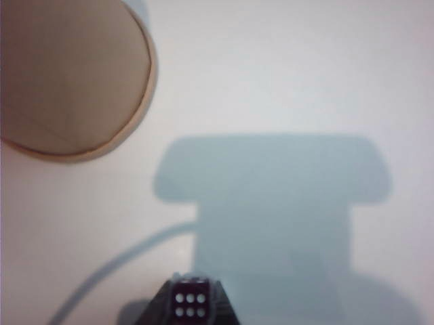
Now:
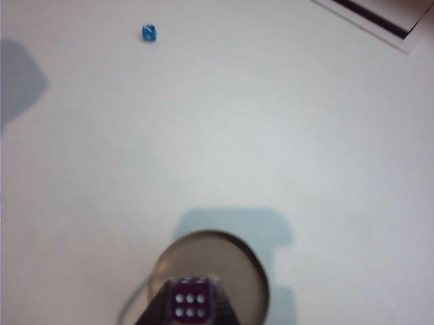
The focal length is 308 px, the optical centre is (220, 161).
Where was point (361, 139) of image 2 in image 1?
out of view
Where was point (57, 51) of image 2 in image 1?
out of view
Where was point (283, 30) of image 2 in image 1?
out of view
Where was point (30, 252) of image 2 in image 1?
out of view
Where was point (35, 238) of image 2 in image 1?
out of view
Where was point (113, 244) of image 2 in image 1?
out of view
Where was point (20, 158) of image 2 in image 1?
out of view
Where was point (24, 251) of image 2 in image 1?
out of view
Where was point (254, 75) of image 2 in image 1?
out of view
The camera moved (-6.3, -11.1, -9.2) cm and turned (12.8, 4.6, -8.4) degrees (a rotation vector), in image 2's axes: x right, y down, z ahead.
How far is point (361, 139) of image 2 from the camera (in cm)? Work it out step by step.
Match in image 1: out of view, so can't triangulate
Depth ≈ 27.2 cm
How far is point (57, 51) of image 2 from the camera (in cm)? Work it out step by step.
Match in image 1: out of view, so can't triangulate
Depth ≈ 30.6 cm
